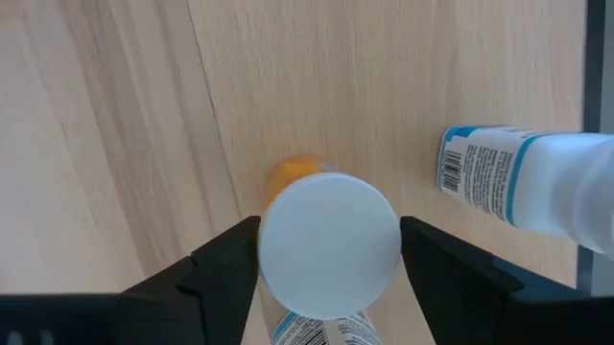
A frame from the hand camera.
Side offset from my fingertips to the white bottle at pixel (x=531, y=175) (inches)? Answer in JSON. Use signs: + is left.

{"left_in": -2.6}

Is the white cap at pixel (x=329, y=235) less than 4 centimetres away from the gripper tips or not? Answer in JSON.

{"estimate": true}

